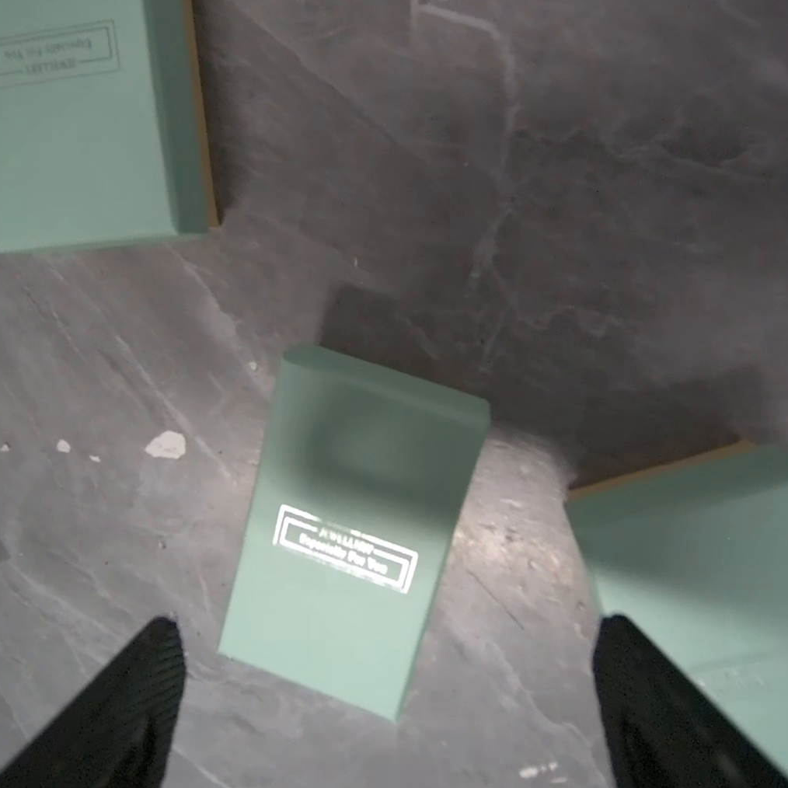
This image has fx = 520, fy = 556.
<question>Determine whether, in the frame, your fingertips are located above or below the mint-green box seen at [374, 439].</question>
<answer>below</answer>
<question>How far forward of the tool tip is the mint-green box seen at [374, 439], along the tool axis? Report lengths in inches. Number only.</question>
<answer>1.5</answer>
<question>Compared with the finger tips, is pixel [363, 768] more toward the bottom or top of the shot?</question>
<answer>bottom</answer>
